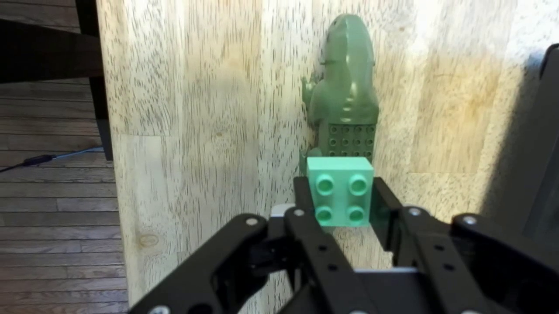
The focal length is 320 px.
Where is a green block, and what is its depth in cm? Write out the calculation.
Location: (338, 175)
Opposite edges: (340, 157), (340, 226)
Apparent span = 226 - 157 = 69 px
Real span ≈ 3.6 cm
Depth = focal length × real span / apparent span = 320 × 3.6 / 69 = 16.7 cm
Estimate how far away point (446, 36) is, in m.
0.24
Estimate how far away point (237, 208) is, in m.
0.26
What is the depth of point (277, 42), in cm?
22.8
